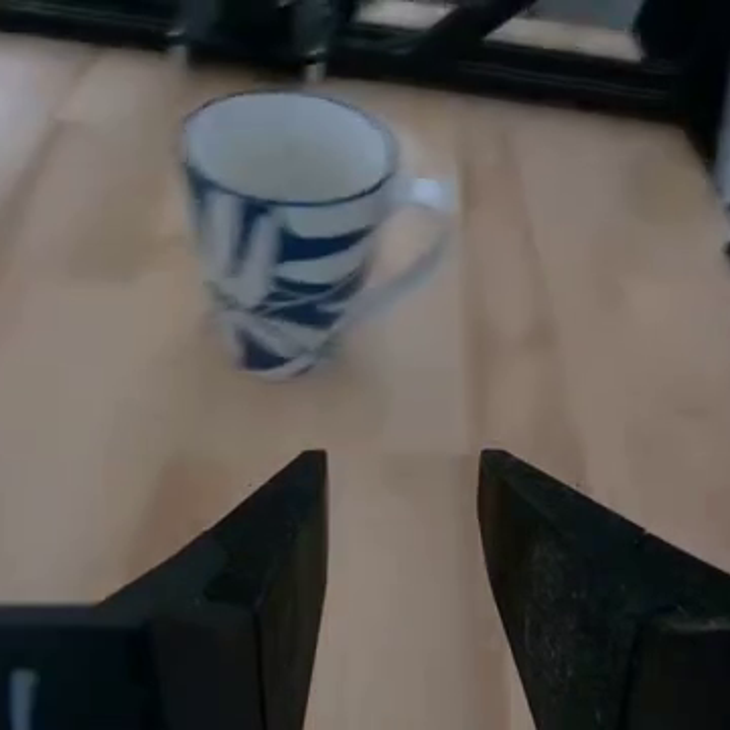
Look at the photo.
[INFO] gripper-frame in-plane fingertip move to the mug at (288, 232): left 1.4 inches / up 0.8 inches
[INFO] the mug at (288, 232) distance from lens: 9.6 inches
